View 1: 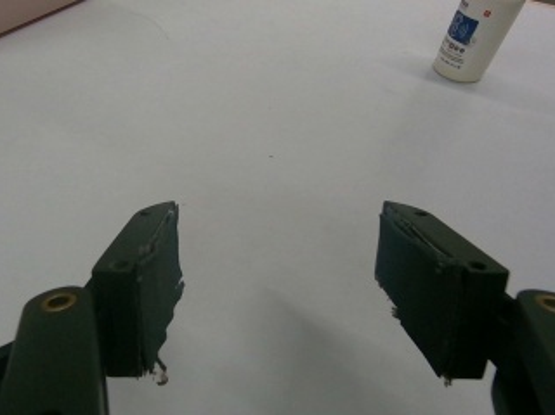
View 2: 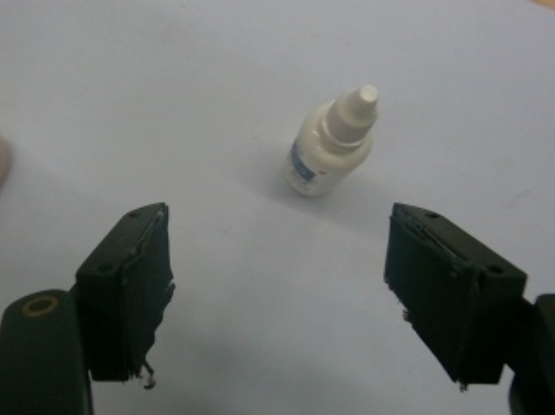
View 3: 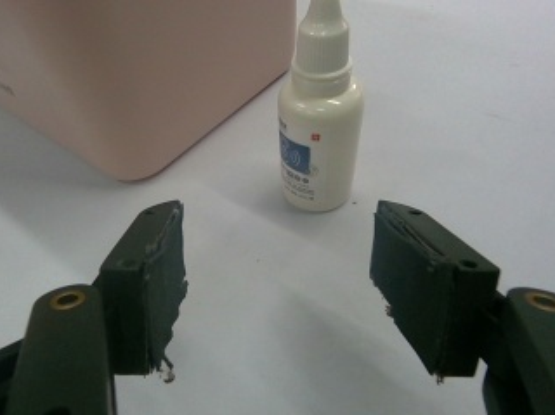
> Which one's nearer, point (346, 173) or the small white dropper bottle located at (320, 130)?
The small white dropper bottle located at (320, 130).
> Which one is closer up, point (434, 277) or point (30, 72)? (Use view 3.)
Point (434, 277).
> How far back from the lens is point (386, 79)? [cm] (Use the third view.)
Approximately 23.2 centimetres.
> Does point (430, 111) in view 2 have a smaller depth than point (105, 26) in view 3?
No.
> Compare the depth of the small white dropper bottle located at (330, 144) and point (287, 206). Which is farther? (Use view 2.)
Point (287, 206).
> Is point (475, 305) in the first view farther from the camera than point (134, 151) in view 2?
No.
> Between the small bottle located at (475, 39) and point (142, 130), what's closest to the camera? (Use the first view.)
Point (142, 130).
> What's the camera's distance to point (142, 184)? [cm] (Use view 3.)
Approximately 18.3 centimetres.
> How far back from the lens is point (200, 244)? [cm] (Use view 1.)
Approximately 14.9 centimetres.
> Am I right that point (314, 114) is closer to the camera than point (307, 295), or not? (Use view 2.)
Yes.
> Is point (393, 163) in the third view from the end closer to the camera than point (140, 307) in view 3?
No.
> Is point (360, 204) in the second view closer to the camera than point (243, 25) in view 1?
Yes.
